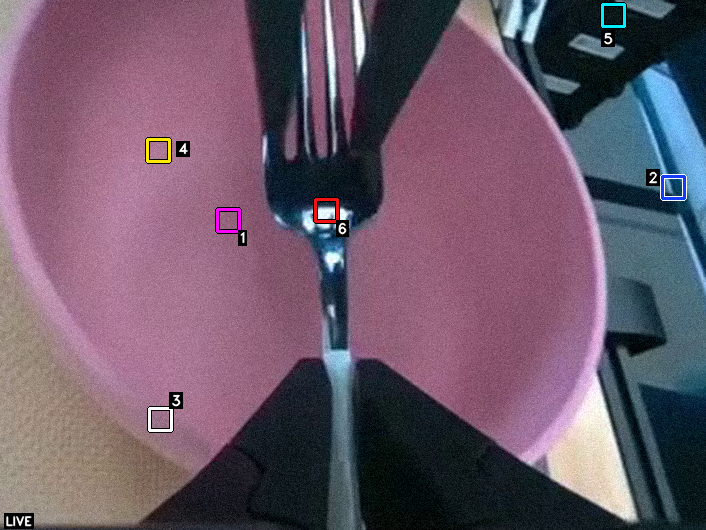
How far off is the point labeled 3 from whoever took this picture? 11.8 centimeters from the camera.
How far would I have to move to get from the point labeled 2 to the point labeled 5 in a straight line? I get 166.1 centimeters.
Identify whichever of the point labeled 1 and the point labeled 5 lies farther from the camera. It would be the point labeled 5.
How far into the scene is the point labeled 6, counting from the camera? The depth is 11.5 centimeters.
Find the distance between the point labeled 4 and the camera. Somewhere near 20.2 centimeters.
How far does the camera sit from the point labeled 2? About 198.1 centimeters.
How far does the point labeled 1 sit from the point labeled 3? Roughly 10.5 centimeters.
